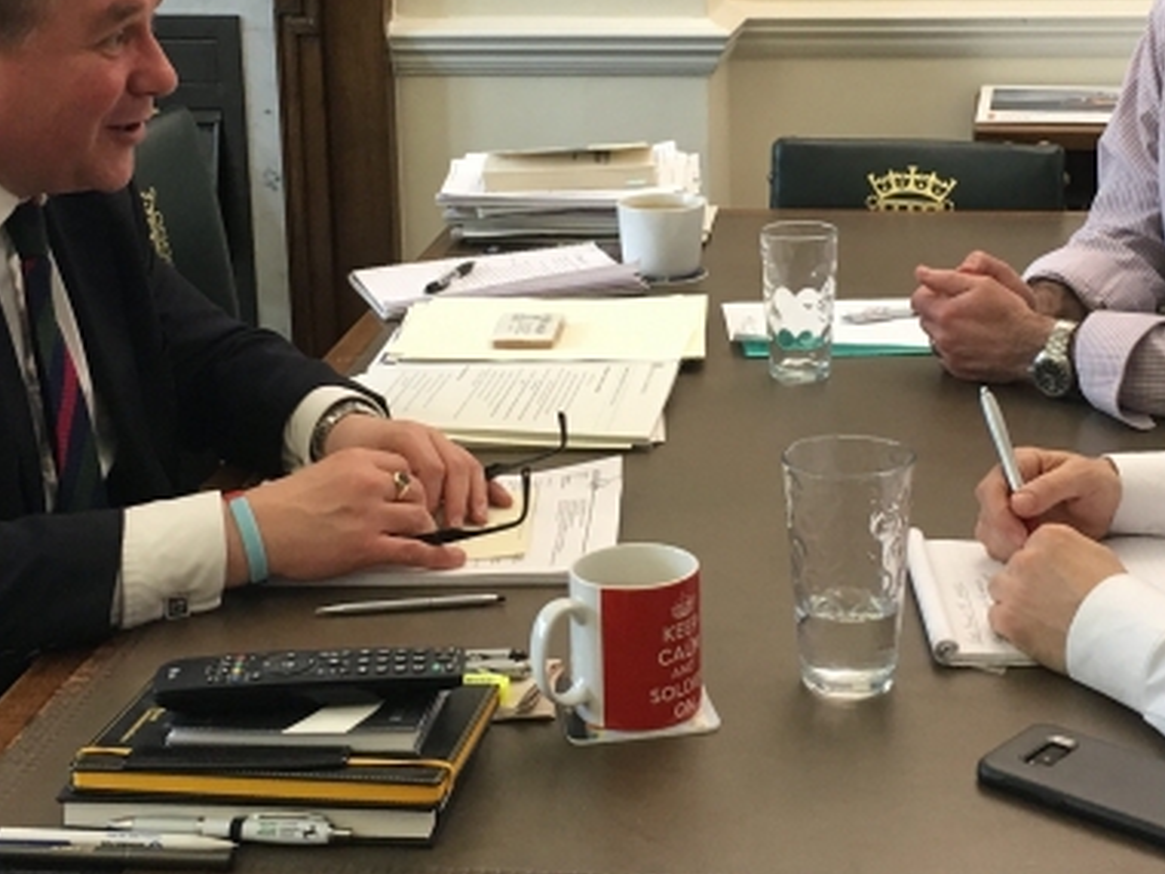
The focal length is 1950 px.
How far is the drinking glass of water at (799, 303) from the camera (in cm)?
194.3
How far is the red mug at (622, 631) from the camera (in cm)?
115.9
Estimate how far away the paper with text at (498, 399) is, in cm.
183.3
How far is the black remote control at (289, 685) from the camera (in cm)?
112.4
